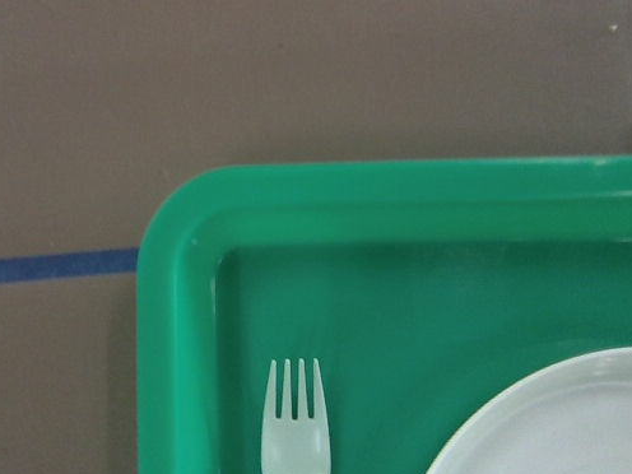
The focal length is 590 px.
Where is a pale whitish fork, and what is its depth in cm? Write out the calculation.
Position in the image: (296, 454)
Endpoints: (261, 449), (329, 449)
Size in the image = 329 - 261 = 68 px
Real size ~ 2.5 cm
Distance from the camera = focal length * real size / size in the image = 590 * 2.5 / 68 = 21.7 cm
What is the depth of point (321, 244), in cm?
23.5
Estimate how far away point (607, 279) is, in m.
0.229
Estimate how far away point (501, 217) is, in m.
0.218
